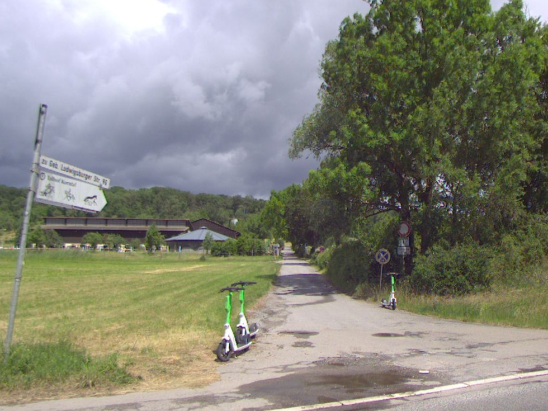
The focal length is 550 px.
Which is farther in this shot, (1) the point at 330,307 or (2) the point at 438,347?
(1) the point at 330,307

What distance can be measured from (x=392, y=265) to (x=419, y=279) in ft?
14.2

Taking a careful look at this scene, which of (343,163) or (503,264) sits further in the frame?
(343,163)

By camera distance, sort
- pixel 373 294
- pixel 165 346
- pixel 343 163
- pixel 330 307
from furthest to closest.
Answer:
pixel 343 163
pixel 373 294
pixel 330 307
pixel 165 346

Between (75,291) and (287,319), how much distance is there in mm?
11163

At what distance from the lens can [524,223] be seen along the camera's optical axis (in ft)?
61.2

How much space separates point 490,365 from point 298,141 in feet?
84.9

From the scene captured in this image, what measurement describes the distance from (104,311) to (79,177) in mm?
7162

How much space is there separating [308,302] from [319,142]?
14.9 metres

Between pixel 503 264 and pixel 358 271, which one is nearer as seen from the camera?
pixel 503 264

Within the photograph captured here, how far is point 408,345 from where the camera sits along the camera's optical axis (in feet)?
32.6

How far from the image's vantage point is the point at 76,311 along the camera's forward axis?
14.5 metres

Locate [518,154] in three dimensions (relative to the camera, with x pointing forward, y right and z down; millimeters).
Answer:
(16650, 7533, -1508)

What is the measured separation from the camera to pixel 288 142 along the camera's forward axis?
33891mm

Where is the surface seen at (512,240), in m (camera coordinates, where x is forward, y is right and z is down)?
(18.47, 8.25, 1.14)

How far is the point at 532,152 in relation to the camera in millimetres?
19046

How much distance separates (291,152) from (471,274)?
59.0 feet

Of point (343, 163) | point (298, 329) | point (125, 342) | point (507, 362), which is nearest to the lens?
point (507, 362)

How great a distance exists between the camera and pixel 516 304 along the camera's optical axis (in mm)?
14183

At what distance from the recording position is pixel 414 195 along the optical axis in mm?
26371

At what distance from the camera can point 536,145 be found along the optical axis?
20277 millimetres

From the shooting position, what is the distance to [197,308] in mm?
15732

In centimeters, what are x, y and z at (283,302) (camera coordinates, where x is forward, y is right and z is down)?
(1844, 32, 316)
